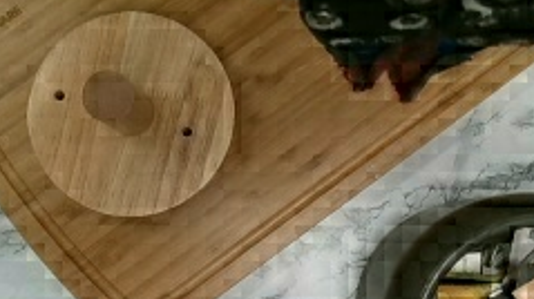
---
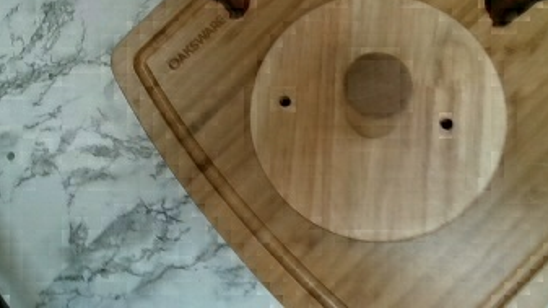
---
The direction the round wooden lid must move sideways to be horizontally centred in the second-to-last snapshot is right.
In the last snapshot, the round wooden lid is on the right.
